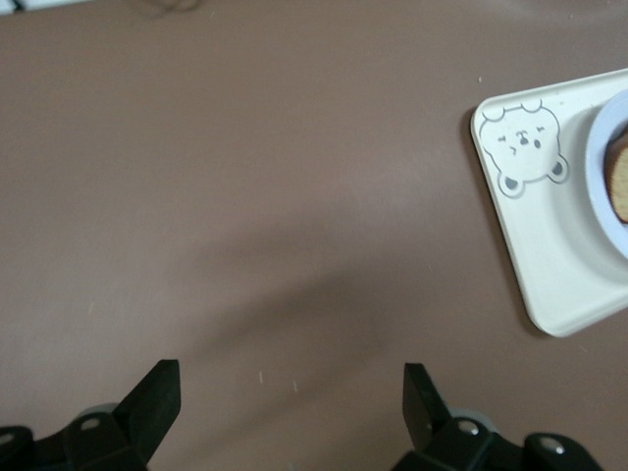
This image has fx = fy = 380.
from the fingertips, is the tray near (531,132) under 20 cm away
nope
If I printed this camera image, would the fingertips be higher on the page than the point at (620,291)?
nope
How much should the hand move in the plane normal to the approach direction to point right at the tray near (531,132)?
25.6 cm to the right, then 16.1 cm up
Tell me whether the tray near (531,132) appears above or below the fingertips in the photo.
above
